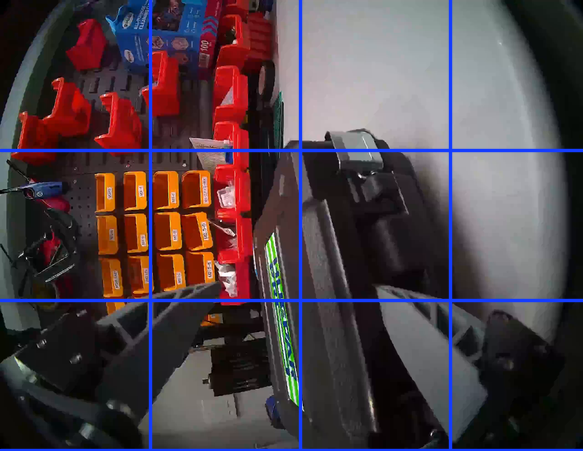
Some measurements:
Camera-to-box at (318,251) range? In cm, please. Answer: 12.2
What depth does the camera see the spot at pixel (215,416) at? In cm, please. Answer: 73.6
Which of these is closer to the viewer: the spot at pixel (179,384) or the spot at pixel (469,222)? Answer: spot at pixel (469,222)
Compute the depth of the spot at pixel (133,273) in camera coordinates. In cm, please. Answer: 51.5
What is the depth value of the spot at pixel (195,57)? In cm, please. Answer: 48.8
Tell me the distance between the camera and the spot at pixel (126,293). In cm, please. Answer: 50.0
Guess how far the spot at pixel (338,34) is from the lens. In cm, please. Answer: 26.9
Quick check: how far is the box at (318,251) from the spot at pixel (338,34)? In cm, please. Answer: 32.2
